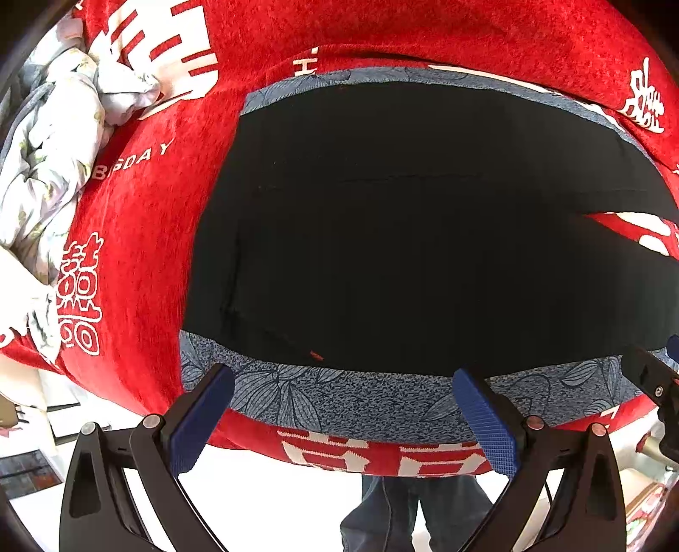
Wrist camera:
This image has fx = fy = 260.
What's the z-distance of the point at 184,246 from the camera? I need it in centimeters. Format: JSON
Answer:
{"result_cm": 24.0}
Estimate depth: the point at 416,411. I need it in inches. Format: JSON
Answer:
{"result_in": 6.5}
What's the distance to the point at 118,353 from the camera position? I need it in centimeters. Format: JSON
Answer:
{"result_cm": 23.3}
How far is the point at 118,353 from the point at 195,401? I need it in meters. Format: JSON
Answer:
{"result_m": 0.269}
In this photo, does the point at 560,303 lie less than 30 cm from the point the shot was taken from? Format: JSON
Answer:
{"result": true}
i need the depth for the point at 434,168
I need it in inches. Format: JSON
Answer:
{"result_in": 7.3}
